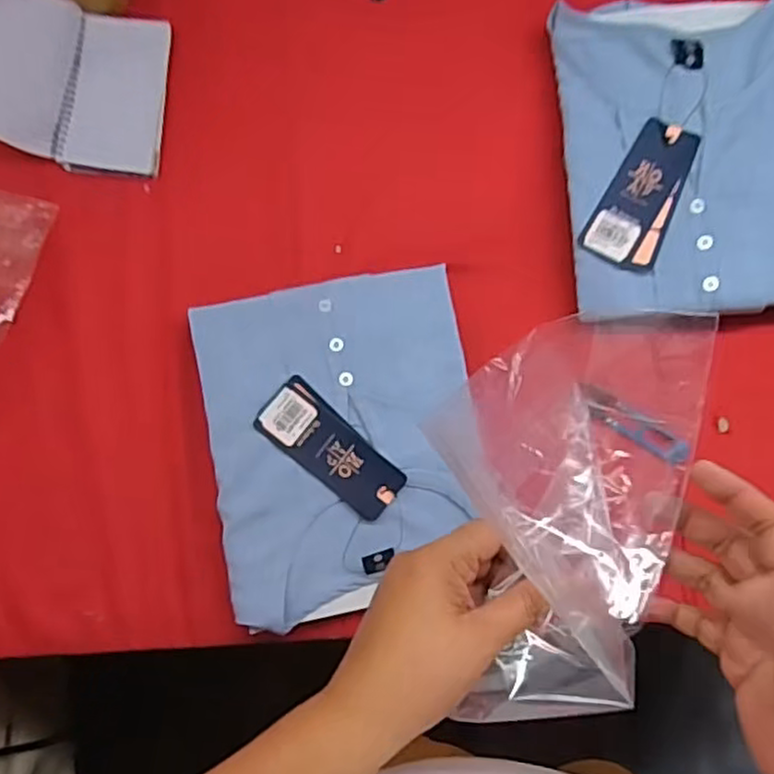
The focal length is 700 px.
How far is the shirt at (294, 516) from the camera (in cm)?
55.1
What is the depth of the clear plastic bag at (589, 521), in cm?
39.2
